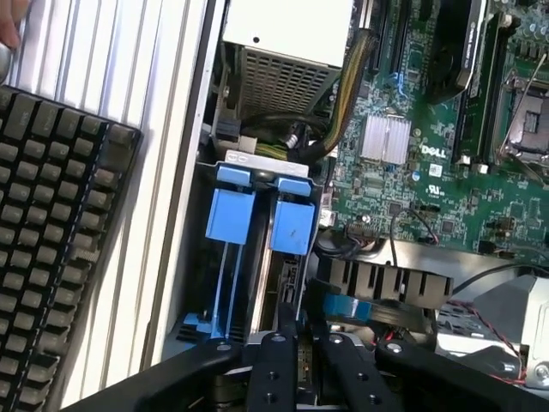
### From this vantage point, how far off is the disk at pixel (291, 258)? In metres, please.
0.188 m.

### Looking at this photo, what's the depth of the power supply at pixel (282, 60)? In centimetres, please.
17.5 cm.

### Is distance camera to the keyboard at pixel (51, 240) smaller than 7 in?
No.

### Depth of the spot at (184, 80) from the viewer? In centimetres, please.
32.9 cm.

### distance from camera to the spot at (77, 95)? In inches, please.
12.6 in.

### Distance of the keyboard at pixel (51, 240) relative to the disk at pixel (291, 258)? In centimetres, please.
22.0 cm.

